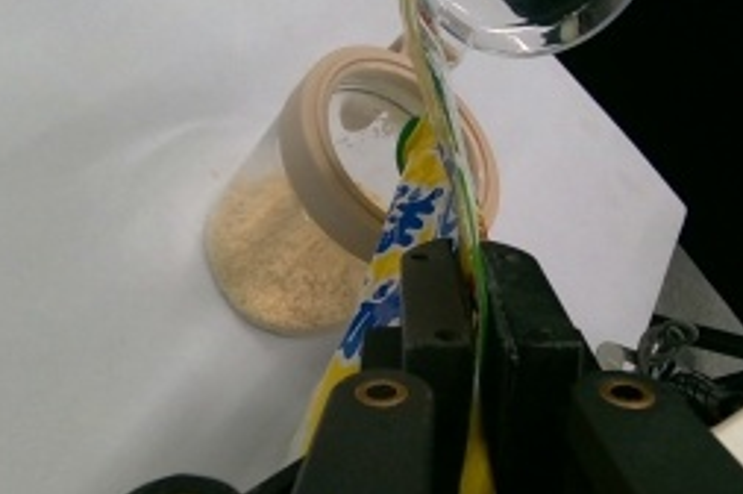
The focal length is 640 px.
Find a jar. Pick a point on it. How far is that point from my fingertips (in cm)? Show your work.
Where the fingertips would meet: at (457, 321), depth ≈ 11.2 cm
Jar: at (292, 227), depth ≈ 21.0 cm
Ahead = object depth - fingertip depth = 21.0 - 11.2 = 9.8 cm
Right of the fingertips ≈ -4.5 cm
Down from the fingertips ≈ -2.5 cm
Distance = √(ahead² + right² + down²) = √(9.8² + (-4.5)² + (-2.5)²) = 11.1 cm
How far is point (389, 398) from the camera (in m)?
0.07
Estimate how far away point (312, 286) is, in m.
0.23
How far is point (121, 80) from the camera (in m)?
0.27
